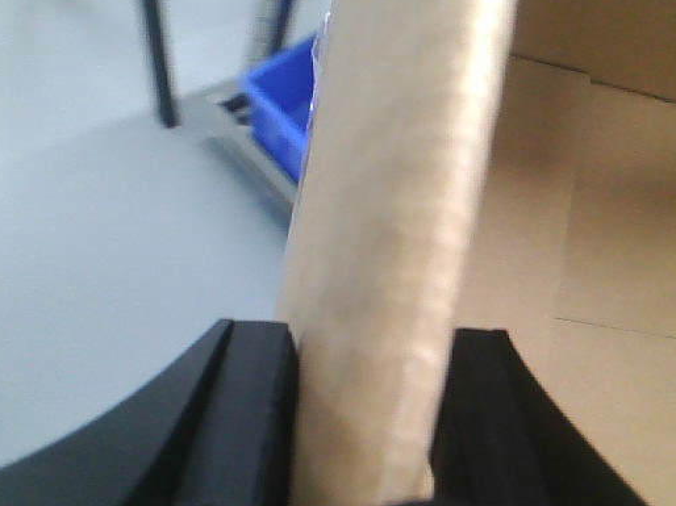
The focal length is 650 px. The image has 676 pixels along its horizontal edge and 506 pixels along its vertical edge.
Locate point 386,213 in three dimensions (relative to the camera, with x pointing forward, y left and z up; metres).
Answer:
(0.088, -0.007, 0.005)

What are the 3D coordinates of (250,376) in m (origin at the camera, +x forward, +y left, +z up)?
(0.099, 0.013, -0.019)

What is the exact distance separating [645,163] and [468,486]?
0.33m

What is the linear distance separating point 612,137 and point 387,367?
320 millimetres

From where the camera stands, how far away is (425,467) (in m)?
0.08

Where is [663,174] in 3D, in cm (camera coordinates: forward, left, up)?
(35.9, -18.1, 4.4)

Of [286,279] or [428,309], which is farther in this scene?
[286,279]

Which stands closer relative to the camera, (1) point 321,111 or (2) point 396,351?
(2) point 396,351

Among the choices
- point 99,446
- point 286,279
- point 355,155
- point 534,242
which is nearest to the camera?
point 99,446

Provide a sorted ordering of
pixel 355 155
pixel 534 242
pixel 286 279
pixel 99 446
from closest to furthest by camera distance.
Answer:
pixel 99 446 < pixel 355 155 < pixel 286 279 < pixel 534 242

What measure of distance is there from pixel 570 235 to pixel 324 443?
29.0 centimetres

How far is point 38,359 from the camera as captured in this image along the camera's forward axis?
3.550 feet

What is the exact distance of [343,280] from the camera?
0.312 ft

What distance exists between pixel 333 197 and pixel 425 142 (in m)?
0.04

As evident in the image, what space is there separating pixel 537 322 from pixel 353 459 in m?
0.27

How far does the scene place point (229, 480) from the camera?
79 millimetres

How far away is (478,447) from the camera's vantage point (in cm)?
8.4

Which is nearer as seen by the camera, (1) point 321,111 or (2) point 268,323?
(2) point 268,323

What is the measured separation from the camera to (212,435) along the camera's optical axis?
8.7cm

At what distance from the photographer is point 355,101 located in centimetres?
12.2

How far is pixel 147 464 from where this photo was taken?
0.238ft

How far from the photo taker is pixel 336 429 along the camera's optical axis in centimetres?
8.6

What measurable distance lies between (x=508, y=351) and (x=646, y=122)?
1.008 ft
